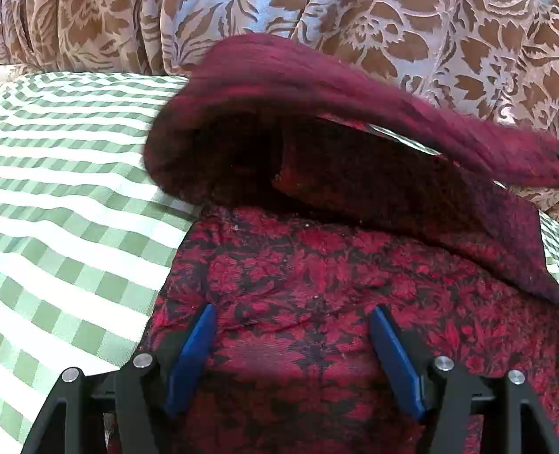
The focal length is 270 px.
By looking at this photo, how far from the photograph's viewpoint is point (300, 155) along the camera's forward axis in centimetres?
14.2

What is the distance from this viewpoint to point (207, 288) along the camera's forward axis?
0.373 ft

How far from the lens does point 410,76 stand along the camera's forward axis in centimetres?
31.9

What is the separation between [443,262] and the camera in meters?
0.158

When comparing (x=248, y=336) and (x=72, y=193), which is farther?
(x=72, y=193)

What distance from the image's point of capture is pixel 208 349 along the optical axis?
0.093 metres

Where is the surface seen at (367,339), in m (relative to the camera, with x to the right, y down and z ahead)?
(0.037, 0.048, 0.105)

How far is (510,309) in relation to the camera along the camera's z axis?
0.147 m

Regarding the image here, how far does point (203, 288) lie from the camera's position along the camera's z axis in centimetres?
11.3

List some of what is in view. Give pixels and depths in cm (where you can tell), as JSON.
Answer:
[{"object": "green-and-white checked cloth", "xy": [49, 211]}, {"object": "small dark red floral garment", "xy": [336, 281], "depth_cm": 12.8}]

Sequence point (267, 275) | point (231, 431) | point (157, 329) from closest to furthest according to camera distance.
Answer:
1. point (231, 431)
2. point (157, 329)
3. point (267, 275)

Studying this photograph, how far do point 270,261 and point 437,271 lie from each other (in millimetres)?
107

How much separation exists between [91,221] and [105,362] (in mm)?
86

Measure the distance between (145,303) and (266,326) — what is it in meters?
0.058

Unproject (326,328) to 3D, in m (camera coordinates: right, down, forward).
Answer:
(0.020, 0.043, 0.109)

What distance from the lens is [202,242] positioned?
0.130 metres

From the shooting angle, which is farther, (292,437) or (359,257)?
(359,257)
